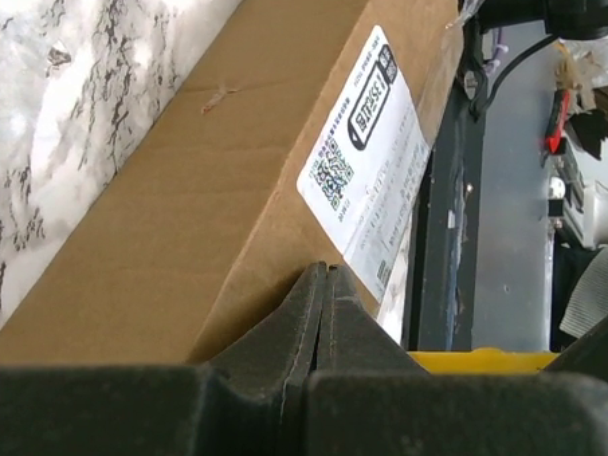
Of the surface at <520, 201> and the surface at <15, 102>, the shallower in depth is the surface at <15, 102>.
The distance separating the surface at <15, 102> and the surface at <54, 301> is roughly 5.8cm.
Looking through the camera, the surface at <34, 140> is about 15.9cm away.
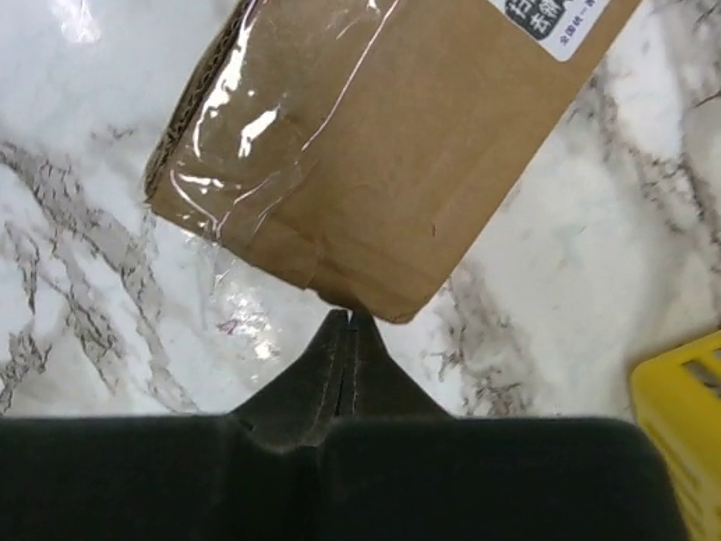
Of the surface at <77, 524> and the surface at <10, 2>, the shallower in depth is the surface at <77, 524>.
The distance separating the surface at <221, 340> and the surface at <626, 82> is roughly 18.5cm.
Looking through the camera, the surface at <204, 315> is about 21.4cm away.
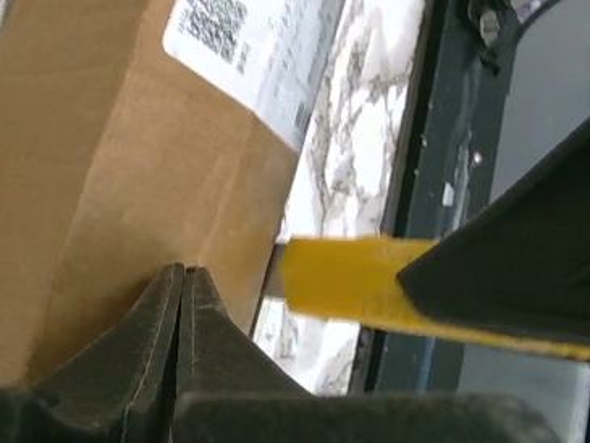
Of the surface at <94, 333> and the surface at <270, 89>, the shallower in depth is the surface at <94, 333>.
The distance separating the surface at <280, 262> and the surface at <356, 332> is roughly 21.1cm.
Looking through the camera, the surface at <356, 332> is about 38.2cm away.
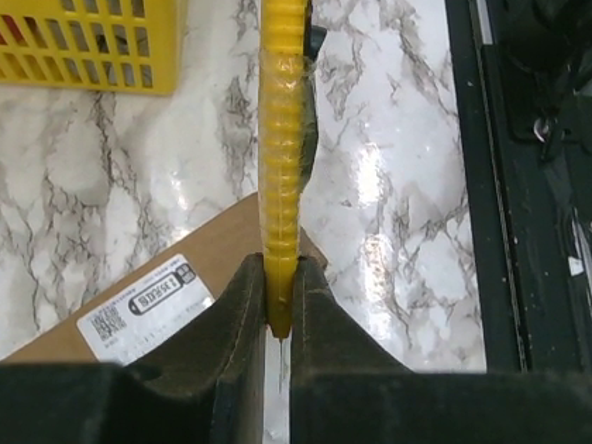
The distance separating the surface at <556, 88> and the surface at <471, 309> is roughly 23.4cm.
Looking through the camera, the surface at <556, 88> is about 51.4cm away.
